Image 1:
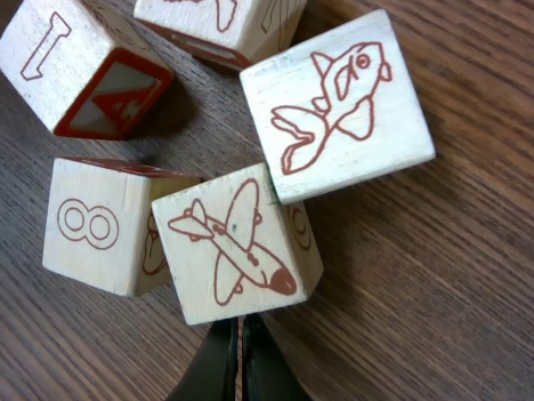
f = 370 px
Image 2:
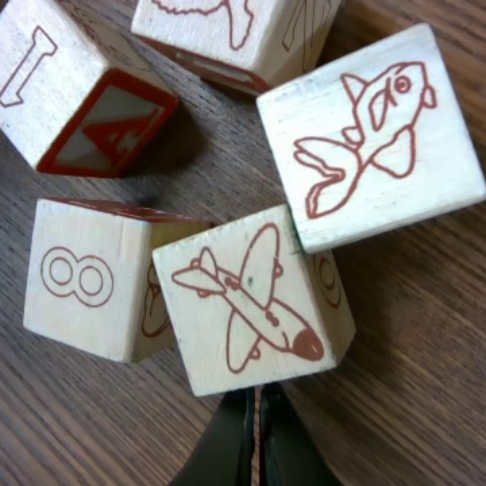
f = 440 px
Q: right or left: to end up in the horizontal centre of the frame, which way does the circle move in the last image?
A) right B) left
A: A
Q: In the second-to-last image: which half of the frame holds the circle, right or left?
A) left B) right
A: A
